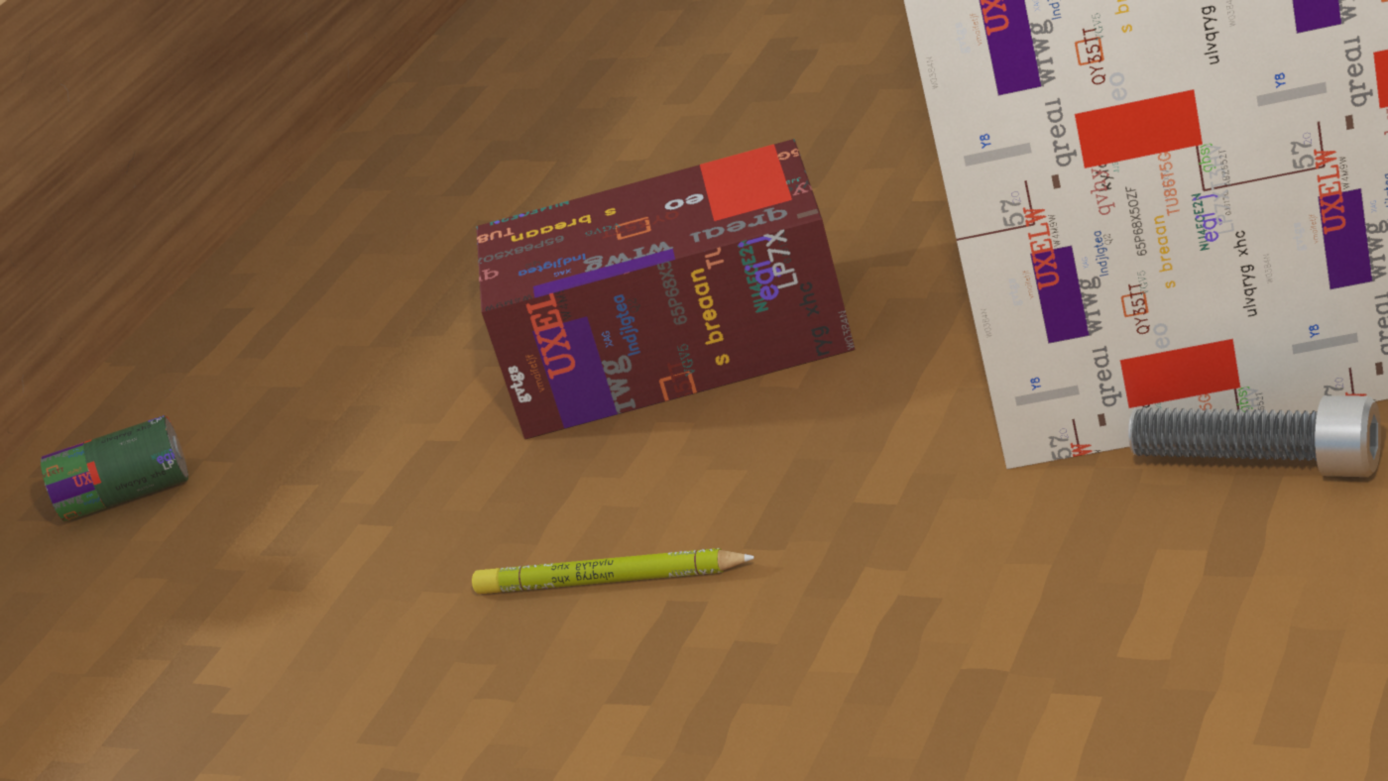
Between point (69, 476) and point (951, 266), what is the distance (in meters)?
0.426

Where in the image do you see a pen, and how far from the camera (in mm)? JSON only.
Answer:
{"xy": [606, 570], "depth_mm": 990}

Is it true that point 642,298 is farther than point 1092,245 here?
Yes

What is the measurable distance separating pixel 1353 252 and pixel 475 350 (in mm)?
447

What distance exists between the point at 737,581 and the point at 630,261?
17.6 centimetres

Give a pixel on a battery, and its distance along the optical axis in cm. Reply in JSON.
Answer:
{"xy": [114, 468], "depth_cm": 113.3}

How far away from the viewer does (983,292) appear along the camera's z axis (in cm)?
95.1

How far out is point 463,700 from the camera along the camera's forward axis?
95.3 cm

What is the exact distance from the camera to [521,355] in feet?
3.567

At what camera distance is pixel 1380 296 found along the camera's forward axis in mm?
945

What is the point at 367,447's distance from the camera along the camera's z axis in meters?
1.140

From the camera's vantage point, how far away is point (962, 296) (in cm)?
112.1

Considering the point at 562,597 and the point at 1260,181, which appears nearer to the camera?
the point at 1260,181

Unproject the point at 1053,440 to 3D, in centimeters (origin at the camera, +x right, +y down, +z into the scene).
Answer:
(14.6, 2.0, 98.6)

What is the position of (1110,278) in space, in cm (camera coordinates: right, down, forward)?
(16.3, -4.4, 94.5)

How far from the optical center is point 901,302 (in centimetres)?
113.1

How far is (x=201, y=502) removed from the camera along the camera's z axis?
3.725 ft

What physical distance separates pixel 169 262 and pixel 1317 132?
753mm

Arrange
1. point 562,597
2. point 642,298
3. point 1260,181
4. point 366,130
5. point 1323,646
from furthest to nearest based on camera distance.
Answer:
point 366,130 → point 642,298 → point 562,597 → point 1260,181 → point 1323,646
